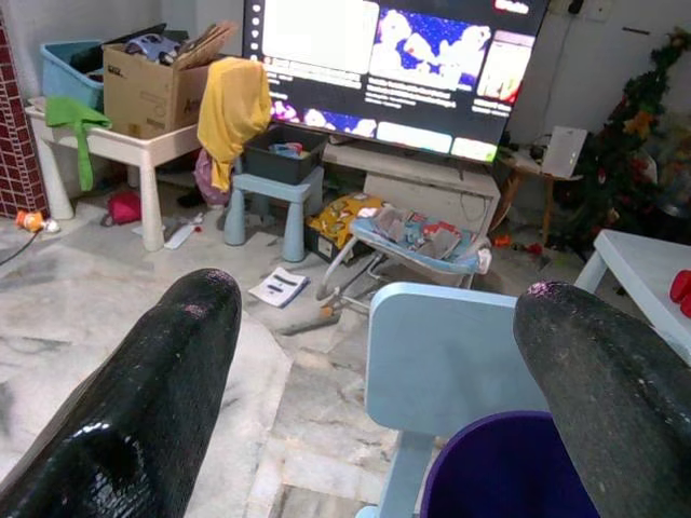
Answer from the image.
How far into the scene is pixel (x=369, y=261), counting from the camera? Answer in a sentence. From the lens, pixel (x=369, y=261) is about 1755 millimetres away.
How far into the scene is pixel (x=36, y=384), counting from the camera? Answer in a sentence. From the lens, pixel (x=36, y=384) is about 1072 millimetres away.
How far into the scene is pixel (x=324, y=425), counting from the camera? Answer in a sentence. From the lens, pixel (x=324, y=425) is about 1095 millimetres away.
